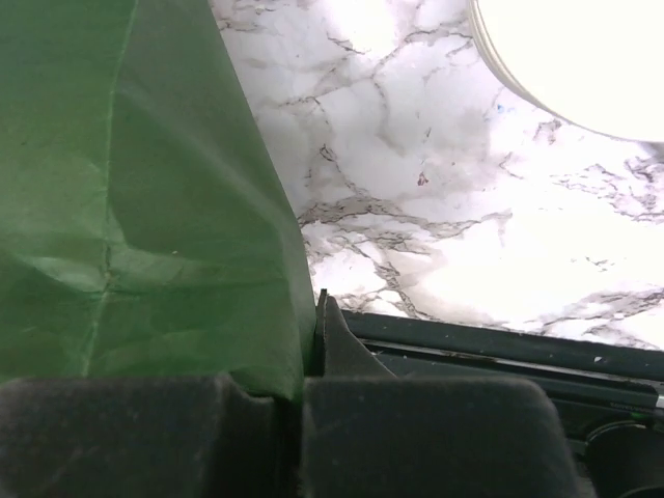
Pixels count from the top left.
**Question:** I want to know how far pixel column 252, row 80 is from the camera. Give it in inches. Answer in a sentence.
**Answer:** It's about 11.2 in away.

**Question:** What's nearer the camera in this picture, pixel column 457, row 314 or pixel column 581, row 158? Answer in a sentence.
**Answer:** Pretty sure it's pixel column 581, row 158.

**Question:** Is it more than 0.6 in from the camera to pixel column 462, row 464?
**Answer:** Yes

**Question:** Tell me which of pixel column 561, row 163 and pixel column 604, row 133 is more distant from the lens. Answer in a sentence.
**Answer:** Pixel column 561, row 163 is deeper.

